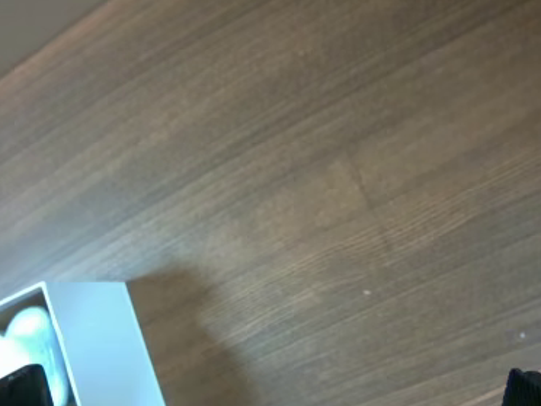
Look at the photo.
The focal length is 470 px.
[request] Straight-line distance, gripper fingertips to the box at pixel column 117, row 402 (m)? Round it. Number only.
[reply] 0.32
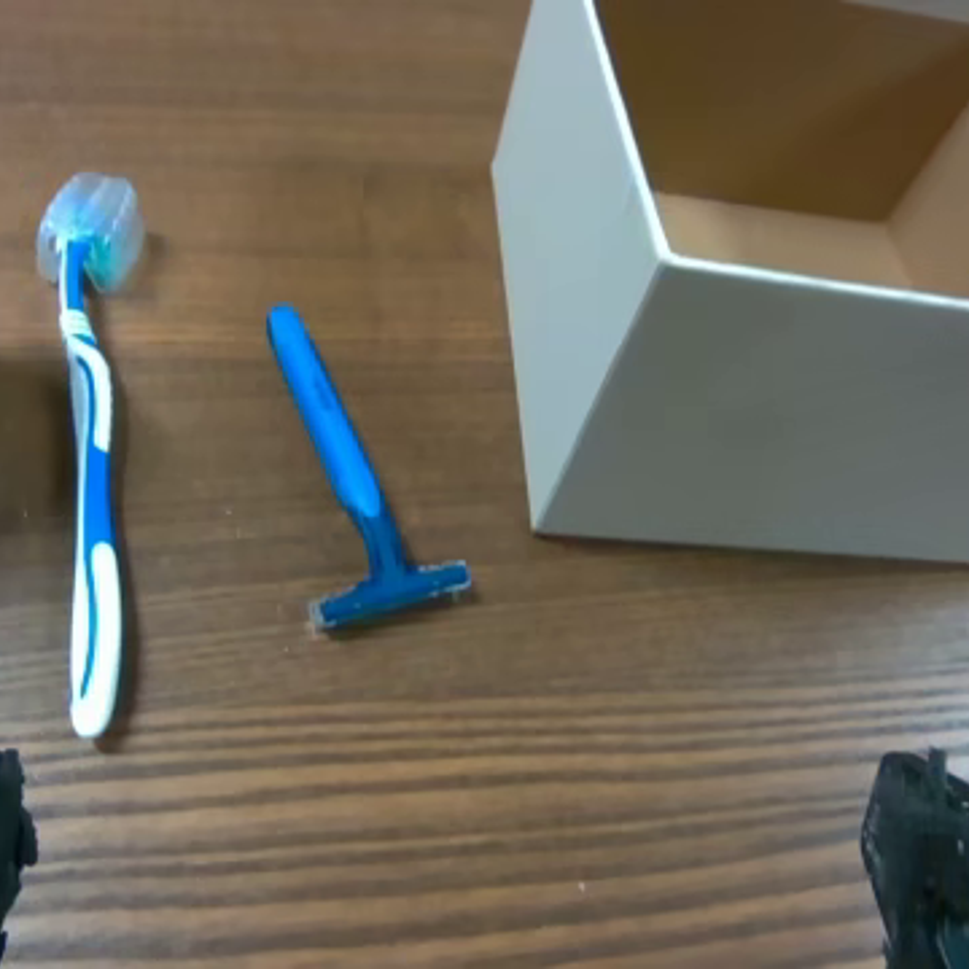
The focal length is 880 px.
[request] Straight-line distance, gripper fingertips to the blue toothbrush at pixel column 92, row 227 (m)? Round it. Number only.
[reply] 0.24
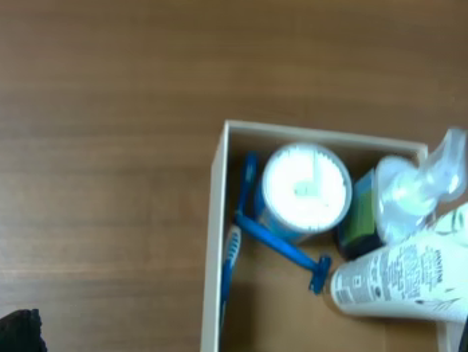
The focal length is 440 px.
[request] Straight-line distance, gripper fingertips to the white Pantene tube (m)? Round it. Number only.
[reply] 0.22
